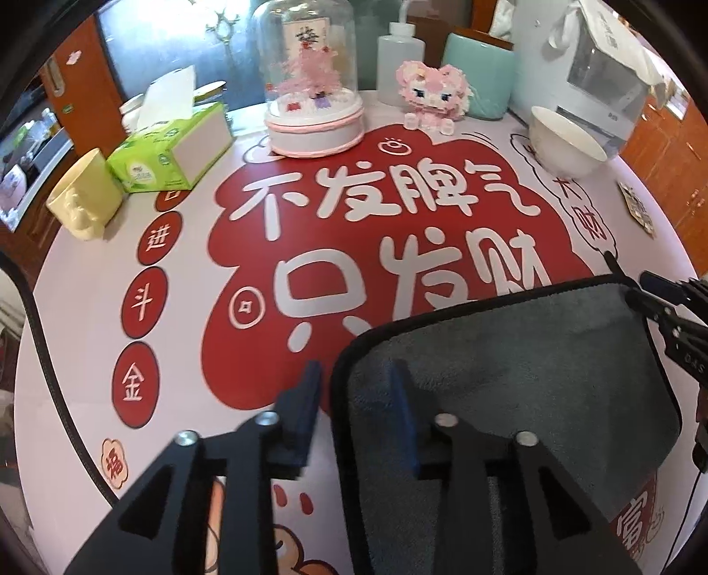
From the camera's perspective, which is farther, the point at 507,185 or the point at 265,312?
the point at 507,185

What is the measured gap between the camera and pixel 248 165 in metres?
0.24

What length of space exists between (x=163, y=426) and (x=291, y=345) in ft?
0.35

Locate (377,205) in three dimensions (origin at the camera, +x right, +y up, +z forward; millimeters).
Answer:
(20, 75, 209)

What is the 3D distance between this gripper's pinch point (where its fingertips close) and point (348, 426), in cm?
3.2

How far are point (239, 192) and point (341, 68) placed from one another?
17.5 cm

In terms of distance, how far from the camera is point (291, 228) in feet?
0.66

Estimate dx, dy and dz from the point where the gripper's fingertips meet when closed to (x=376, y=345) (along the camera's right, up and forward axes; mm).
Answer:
(14, 9, 22)

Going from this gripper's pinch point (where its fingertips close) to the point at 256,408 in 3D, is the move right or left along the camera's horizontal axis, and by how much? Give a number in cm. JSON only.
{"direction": "left", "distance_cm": 5.5}

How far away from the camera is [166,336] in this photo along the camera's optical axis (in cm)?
16.0

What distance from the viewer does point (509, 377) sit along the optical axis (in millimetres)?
137

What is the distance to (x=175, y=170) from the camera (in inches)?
8.02

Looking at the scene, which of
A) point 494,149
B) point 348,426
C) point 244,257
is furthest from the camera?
point 494,149

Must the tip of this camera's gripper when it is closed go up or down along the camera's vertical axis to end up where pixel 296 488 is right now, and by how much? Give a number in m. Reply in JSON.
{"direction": "down", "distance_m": 0.067}

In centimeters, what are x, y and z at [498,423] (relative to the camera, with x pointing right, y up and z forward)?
(8.2, -7.0, 12.6)

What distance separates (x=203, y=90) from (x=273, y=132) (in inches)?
6.47

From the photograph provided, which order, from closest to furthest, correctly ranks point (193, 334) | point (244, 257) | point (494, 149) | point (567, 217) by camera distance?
point (193, 334)
point (244, 257)
point (567, 217)
point (494, 149)

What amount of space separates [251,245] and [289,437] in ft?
0.52

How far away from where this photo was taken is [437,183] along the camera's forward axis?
223 millimetres

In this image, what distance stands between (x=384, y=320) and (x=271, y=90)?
0.803 ft

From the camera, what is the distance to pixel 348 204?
0.690 feet

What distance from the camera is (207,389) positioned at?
0.14 metres

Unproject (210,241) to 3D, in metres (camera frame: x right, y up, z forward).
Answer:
(-0.115, 0.048, 0.197)

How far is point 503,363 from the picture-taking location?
142 mm

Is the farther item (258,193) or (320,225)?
(258,193)

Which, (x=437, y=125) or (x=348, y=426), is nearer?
(x=348, y=426)

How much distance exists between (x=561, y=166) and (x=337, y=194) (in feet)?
0.88
